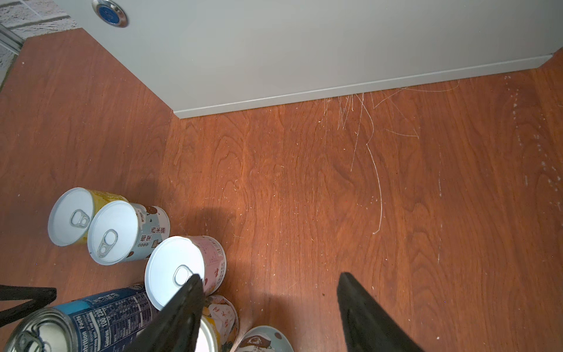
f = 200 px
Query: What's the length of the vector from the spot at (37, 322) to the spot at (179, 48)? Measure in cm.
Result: Approximately 29.6cm.
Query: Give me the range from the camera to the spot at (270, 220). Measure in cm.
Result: Approximately 27.8cm.
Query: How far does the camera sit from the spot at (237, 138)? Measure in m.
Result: Approximately 0.325m.
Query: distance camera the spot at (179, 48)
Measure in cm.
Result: Approximately 22.7cm.
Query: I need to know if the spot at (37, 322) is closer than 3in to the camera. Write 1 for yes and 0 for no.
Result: 0
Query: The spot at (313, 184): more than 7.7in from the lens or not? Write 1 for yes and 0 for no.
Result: 1
